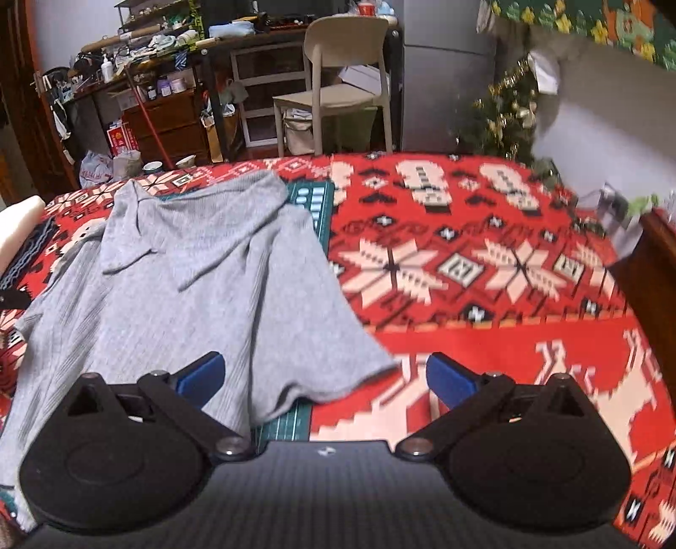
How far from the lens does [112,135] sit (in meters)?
1.608

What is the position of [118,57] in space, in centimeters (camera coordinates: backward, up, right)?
(-126.6, 138.9, -129.5)

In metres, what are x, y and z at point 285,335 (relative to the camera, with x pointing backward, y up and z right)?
(-0.223, -0.041, -0.029)

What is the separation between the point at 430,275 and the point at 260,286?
145mm

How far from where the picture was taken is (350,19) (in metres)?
0.728

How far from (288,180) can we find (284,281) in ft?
0.671

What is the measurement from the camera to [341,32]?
76.7 centimetres

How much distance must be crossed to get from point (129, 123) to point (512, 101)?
2.115 m

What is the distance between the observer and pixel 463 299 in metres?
0.238

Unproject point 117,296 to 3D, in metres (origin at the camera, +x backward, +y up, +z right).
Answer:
(-0.265, -0.018, -0.209)

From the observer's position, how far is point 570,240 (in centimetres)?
27.9

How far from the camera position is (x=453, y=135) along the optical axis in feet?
4.851

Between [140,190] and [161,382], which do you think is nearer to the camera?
[161,382]

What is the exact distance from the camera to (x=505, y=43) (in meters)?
1.012

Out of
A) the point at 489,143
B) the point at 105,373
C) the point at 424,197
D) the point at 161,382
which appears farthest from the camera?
the point at 489,143

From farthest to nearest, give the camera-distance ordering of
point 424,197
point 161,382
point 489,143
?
1. point 489,143
2. point 424,197
3. point 161,382

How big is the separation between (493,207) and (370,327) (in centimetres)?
23.2

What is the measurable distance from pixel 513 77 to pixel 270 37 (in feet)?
3.727

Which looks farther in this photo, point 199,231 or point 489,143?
point 489,143

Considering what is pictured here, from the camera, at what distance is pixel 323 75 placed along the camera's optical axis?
1545mm

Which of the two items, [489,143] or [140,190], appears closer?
[140,190]

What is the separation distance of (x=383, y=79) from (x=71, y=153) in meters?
2.055

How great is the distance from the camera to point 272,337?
22.3 cm
